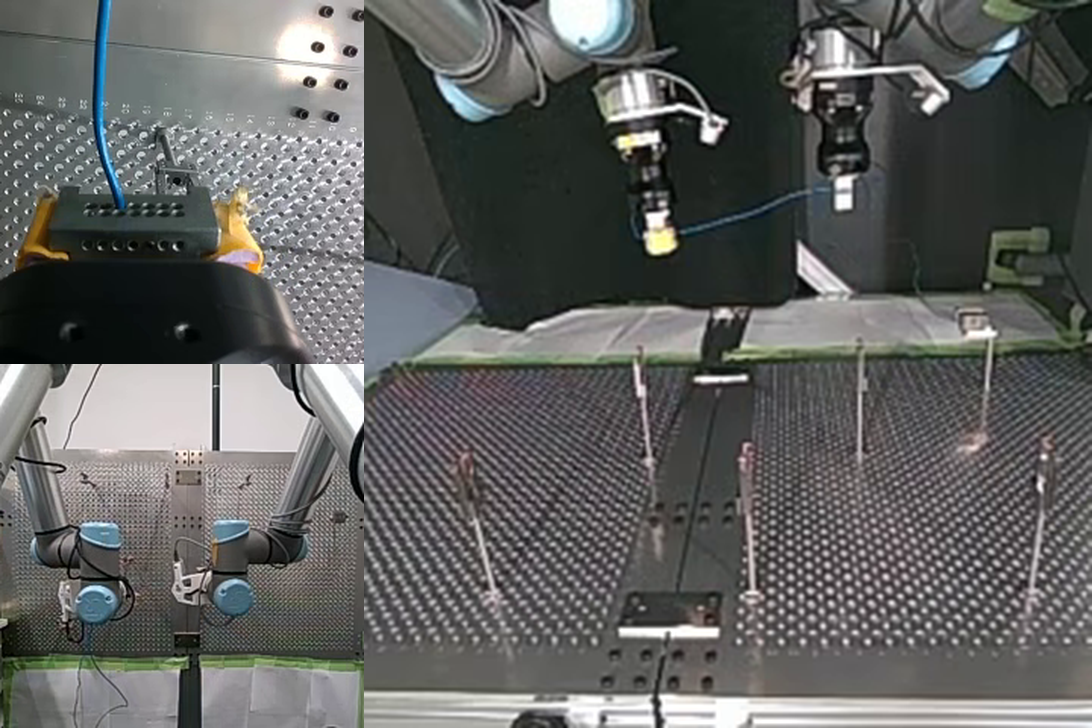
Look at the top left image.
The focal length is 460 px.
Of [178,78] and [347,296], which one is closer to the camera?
[178,78]

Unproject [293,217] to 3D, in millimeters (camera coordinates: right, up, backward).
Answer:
(121, -39, -516)

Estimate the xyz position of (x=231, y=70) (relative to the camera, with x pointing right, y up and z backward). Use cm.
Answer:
(4.7, 10.7, -45.2)

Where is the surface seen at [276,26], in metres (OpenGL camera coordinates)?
(0.087, 0.144, -0.441)

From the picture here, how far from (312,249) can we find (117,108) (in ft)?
0.888

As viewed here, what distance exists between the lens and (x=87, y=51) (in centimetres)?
43.2

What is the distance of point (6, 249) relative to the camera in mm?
497

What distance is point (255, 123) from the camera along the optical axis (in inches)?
18.64

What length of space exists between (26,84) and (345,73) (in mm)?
309

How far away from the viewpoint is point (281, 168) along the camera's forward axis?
494 millimetres

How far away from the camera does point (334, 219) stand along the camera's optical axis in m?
0.521

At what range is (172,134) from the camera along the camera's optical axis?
1.539ft

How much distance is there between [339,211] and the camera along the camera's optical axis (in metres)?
0.518

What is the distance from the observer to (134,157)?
0.474 meters

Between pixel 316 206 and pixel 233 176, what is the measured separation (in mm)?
99

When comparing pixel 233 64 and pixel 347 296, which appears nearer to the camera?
pixel 233 64

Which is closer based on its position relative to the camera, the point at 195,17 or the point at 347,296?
the point at 195,17

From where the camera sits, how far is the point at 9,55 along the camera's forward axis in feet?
1.398

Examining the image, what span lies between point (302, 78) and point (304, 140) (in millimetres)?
63

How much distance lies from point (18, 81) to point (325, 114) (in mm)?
305

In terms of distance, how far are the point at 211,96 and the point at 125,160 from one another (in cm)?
10.8
